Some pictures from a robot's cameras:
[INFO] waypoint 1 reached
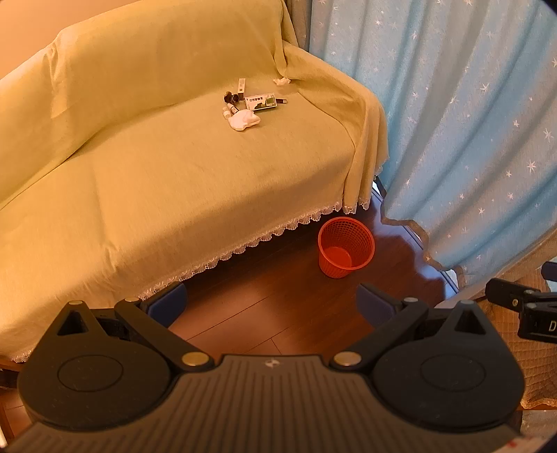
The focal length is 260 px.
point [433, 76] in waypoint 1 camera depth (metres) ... 0.629
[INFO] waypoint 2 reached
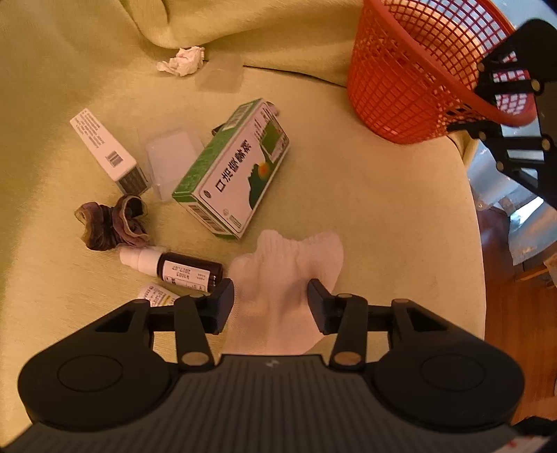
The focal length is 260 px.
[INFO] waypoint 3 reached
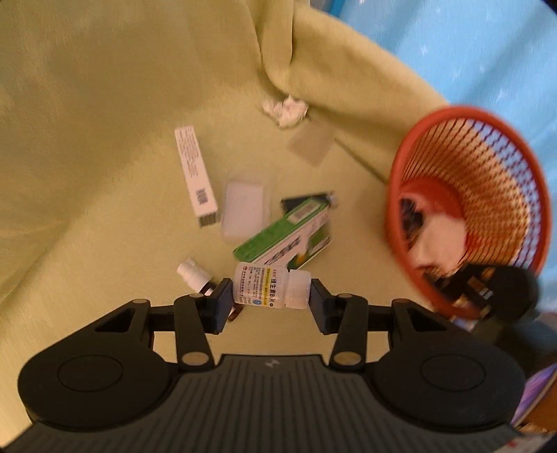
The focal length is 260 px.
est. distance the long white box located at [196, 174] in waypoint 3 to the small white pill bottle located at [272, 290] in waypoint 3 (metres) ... 0.205
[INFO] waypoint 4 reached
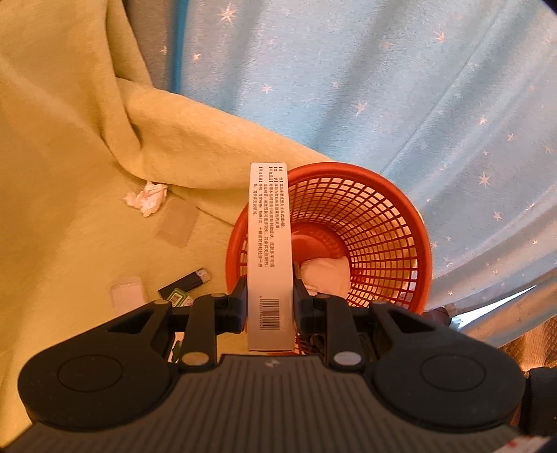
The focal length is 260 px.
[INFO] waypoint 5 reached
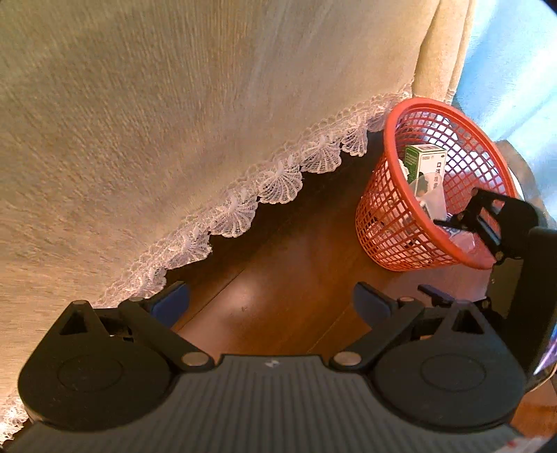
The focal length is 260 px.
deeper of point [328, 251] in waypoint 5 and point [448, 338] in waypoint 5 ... point [328, 251] in waypoint 5
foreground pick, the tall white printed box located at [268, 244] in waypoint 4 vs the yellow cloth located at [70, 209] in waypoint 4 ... tall white printed box
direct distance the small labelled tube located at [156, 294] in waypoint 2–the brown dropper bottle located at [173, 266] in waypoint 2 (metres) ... 0.024
